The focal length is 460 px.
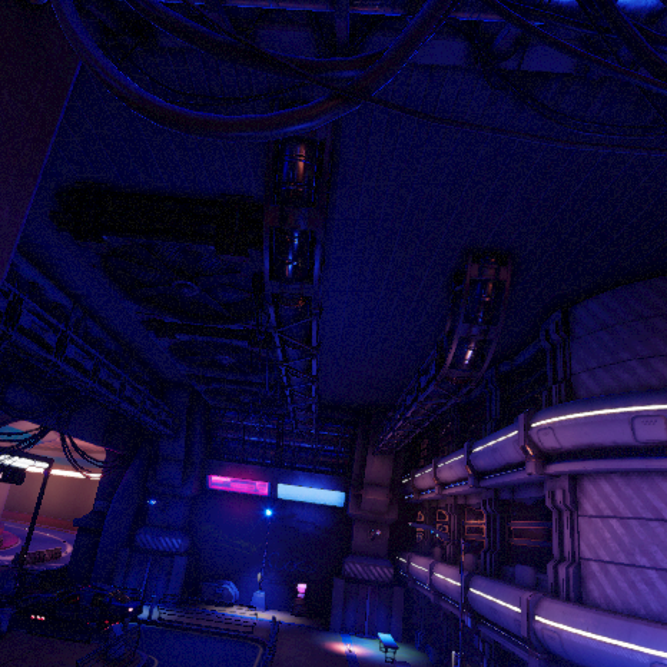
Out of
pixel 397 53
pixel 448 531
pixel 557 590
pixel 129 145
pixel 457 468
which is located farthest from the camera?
pixel 448 531

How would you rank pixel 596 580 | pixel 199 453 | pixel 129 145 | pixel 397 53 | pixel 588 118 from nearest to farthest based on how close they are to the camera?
pixel 397 53, pixel 588 118, pixel 129 145, pixel 596 580, pixel 199 453

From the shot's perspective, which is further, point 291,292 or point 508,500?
point 508,500

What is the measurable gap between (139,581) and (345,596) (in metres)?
12.0

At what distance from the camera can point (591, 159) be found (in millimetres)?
9193

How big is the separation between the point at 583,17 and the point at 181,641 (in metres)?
23.8

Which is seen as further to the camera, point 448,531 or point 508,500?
point 448,531

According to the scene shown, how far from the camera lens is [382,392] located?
24.5 meters

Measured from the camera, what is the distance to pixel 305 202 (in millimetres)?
8463

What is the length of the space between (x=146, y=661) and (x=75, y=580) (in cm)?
1429

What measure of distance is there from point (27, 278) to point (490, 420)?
1756 cm

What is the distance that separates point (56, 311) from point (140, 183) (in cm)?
875

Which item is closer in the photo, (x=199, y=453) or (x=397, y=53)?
(x=397, y=53)

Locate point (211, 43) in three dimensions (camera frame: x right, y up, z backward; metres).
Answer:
(-1.20, 2.76, -4.63)

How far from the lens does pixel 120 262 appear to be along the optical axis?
12487 millimetres

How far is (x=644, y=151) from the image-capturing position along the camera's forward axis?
3.82 metres

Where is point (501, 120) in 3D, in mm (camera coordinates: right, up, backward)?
(2835, 3592, -8566)

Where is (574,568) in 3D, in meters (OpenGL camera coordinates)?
(5.76, -5.71, -11.01)

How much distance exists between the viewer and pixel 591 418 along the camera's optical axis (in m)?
10.9

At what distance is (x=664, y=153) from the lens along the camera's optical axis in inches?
150

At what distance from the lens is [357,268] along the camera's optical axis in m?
13.3

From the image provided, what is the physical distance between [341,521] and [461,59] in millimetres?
28209

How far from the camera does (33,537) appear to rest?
159 feet
